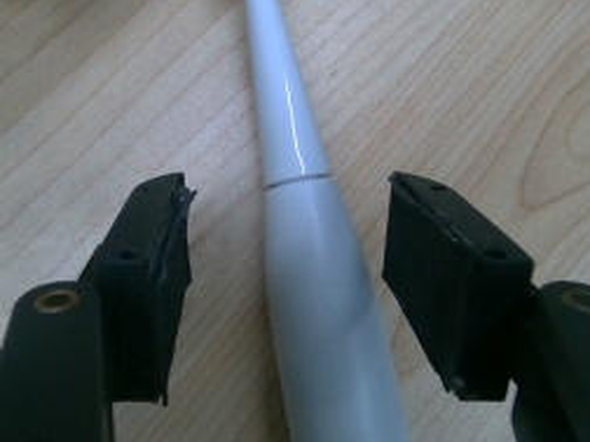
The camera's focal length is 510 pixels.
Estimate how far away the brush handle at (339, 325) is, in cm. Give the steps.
True size ~ 2.2 cm
Endpoints: (276, 338), (377, 318)
Size in pixels = sqrt((377 - 276)**2 + (338 - 318)**2) = 103 px
Distance from the camera = focal length * true size / size in pixels = 510 * 2.2 / 103 = 10.9 cm
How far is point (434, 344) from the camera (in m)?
0.081
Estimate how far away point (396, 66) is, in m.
0.135
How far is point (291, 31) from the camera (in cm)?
13.5
